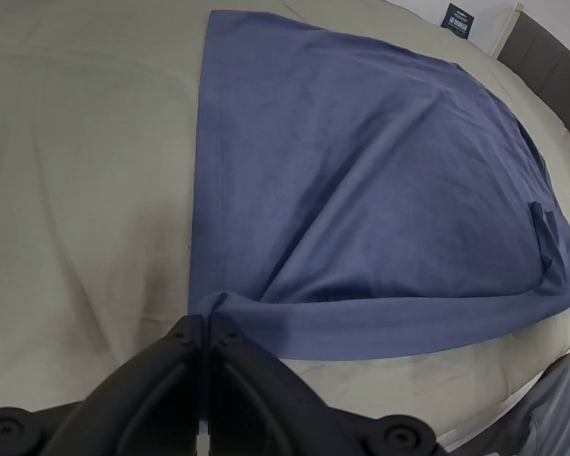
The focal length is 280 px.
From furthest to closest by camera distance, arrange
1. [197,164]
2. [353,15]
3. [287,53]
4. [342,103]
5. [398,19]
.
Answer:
[398,19], [353,15], [287,53], [342,103], [197,164]

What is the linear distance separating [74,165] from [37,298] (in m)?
0.103

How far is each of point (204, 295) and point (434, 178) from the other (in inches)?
9.48

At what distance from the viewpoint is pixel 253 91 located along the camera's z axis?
0.838 ft

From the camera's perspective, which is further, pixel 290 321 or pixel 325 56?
pixel 325 56

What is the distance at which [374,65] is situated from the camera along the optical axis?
35.9 cm

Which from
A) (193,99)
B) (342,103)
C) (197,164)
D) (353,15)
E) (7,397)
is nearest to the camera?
(7,397)

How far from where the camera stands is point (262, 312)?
0.139 m

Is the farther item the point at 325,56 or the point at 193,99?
the point at 325,56

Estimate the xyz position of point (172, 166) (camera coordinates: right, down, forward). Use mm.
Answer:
(-80, -44, 188)

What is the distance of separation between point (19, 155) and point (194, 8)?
1.184ft

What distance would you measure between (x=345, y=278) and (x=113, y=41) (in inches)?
14.19

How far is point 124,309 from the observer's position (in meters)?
0.136

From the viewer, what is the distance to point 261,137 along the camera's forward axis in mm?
226

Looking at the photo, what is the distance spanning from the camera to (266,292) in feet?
0.544

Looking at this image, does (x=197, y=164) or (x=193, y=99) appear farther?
(x=193, y=99)

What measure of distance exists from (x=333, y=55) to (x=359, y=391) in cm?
38.2

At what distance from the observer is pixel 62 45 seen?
225 millimetres

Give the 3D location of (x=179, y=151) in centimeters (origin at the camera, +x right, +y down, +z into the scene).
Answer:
(-7.8, -5.8, 19.6)

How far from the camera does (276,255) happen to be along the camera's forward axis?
0.587 ft

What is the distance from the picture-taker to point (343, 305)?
0.513ft

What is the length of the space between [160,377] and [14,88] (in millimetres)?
330

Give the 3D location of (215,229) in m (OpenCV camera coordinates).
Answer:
(-0.044, 0.002, 0.175)
